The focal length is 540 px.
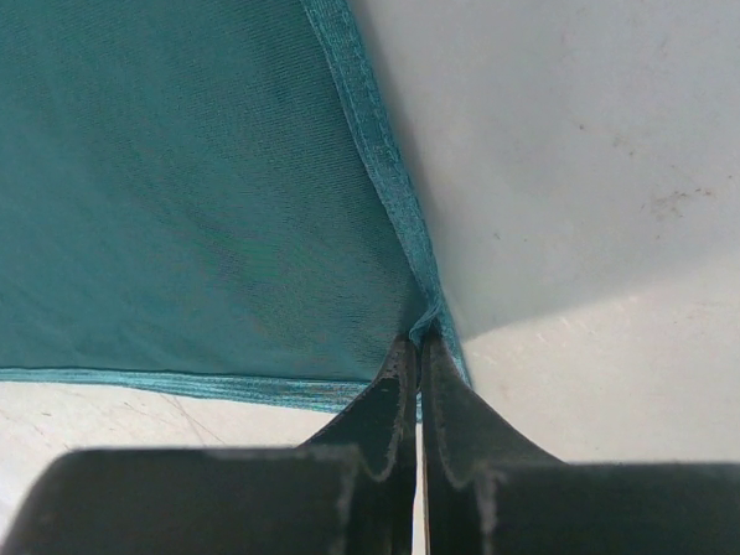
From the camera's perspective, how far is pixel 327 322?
6.49 inches

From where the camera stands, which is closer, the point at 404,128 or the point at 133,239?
the point at 404,128

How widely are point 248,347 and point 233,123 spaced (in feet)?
0.29

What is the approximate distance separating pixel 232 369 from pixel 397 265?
99 mm

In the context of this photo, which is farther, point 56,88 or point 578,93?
point 56,88

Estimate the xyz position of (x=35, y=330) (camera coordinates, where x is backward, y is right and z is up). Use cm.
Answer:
(-25.5, -15.0, -2.4)

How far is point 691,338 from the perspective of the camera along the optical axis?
114 mm

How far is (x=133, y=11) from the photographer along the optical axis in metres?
0.12

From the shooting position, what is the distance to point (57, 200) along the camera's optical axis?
7.20 inches

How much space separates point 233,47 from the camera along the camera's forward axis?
4.63 inches

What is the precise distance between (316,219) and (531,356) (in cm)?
6.6

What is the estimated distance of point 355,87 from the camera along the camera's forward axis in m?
0.11

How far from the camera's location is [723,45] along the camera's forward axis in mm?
79

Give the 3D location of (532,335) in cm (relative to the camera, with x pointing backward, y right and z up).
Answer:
(-13.3, 4.2, -1.5)

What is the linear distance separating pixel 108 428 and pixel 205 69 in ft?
0.78

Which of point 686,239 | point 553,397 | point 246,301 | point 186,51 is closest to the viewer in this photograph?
point 686,239

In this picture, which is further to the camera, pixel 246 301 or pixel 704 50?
pixel 246 301

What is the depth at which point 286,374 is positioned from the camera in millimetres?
194

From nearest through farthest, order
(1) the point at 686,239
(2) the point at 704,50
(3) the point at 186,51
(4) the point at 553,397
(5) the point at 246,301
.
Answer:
(2) the point at 704,50 < (1) the point at 686,239 < (3) the point at 186,51 < (4) the point at 553,397 < (5) the point at 246,301

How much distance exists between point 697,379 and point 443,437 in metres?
0.08

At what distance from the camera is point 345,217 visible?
13.5 cm

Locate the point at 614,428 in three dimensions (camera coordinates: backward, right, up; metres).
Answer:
(-0.142, 0.068, -0.042)

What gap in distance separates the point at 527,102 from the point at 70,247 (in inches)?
6.65
